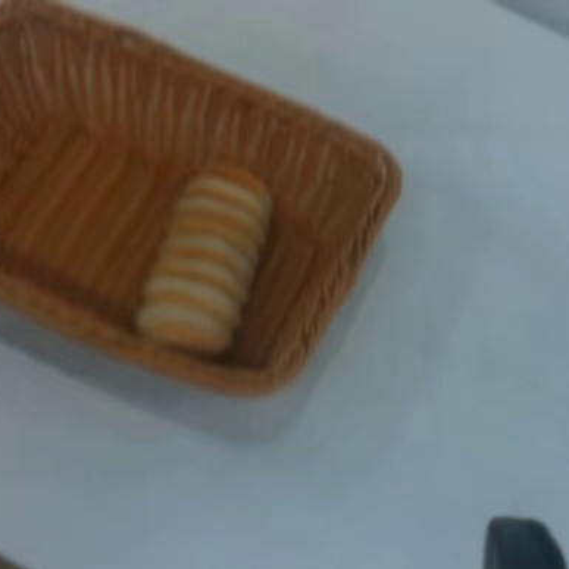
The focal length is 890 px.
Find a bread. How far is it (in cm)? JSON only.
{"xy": [199, 280], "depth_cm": 54.2}
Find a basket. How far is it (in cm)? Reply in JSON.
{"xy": [30, 168], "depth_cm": 62.6}
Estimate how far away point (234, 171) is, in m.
0.585
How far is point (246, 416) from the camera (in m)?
0.582
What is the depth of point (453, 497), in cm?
57.4
